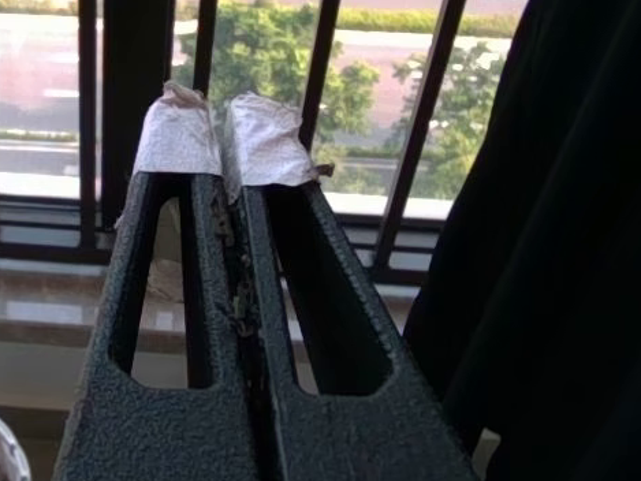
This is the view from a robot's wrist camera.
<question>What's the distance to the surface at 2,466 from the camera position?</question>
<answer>Approx. 64.4 cm.</answer>
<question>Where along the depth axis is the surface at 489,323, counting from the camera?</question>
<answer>Approx. 53.1 cm.</answer>
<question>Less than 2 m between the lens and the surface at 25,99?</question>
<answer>Yes.</answer>
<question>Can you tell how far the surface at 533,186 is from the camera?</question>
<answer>Approx. 51.4 cm.</answer>
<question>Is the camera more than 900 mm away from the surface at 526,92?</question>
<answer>No.</answer>
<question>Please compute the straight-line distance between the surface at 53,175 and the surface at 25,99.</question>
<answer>Approx. 14.0 cm.</answer>
